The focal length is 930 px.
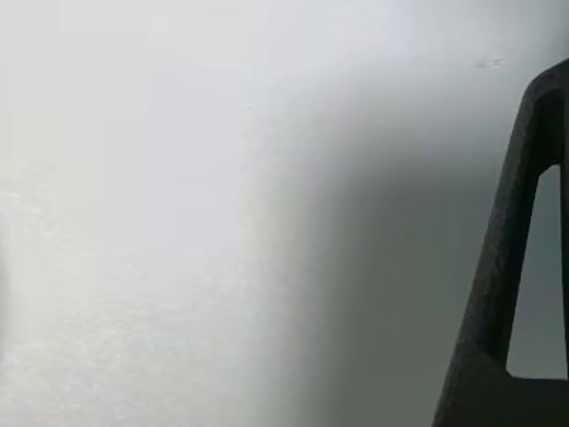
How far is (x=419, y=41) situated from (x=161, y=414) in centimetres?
8.1

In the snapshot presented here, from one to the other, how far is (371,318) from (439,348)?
0.53 inches

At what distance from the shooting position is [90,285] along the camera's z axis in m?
0.166

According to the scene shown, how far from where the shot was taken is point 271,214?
0.561 ft

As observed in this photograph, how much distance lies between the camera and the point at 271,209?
171 mm

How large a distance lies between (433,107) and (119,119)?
0.183ft

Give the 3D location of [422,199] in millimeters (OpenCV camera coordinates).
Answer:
(26, -3, 173)

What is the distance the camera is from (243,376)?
16.9 cm

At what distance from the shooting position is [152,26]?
0.561ft

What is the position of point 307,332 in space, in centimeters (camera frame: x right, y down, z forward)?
(0.5, 2.1, 17.0)

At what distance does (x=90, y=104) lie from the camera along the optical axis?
0.168 meters

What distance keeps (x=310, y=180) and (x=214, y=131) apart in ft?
0.062

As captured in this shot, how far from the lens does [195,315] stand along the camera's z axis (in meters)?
0.168

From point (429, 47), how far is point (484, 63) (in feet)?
0.038

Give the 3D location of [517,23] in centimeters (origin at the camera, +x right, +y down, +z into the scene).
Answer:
(4.7, -3.8, 18.1)

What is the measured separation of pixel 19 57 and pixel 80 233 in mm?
31

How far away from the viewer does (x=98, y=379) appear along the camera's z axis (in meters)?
0.165

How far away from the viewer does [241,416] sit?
16.8cm
